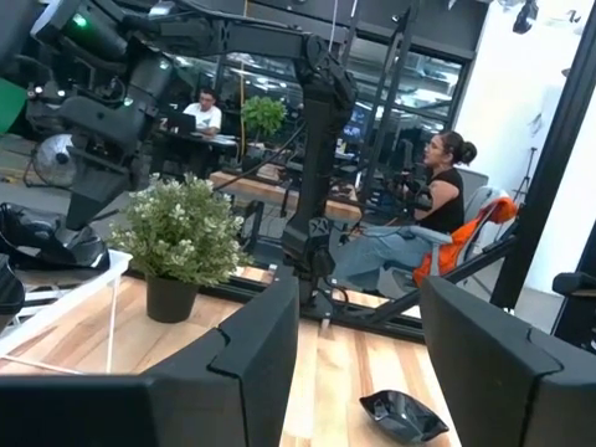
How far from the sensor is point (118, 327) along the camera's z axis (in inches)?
23.37

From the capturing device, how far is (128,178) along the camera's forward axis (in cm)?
42.7

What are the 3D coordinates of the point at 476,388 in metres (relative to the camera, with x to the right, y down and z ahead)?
(0.034, 0.031, 0.074)

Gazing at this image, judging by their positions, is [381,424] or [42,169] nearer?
[381,424]

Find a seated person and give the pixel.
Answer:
(424, 217)

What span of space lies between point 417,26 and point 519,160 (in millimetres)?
1475

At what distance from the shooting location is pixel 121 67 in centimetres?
44.2

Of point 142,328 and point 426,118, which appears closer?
point 142,328

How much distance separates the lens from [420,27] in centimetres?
346.6

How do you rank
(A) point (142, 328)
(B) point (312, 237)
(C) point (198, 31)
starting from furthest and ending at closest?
(B) point (312, 237) → (A) point (142, 328) → (C) point (198, 31)

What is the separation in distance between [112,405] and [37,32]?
1.495 feet

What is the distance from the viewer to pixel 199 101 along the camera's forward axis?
3.79 metres

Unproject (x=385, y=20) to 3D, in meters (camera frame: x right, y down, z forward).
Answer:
(0.762, -1.758, 3.444)

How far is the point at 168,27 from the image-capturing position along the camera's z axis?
0.44 metres

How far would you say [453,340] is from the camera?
83 millimetres

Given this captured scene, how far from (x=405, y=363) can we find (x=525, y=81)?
11.507 ft

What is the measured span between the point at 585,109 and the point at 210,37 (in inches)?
23.06

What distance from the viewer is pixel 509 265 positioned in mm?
682
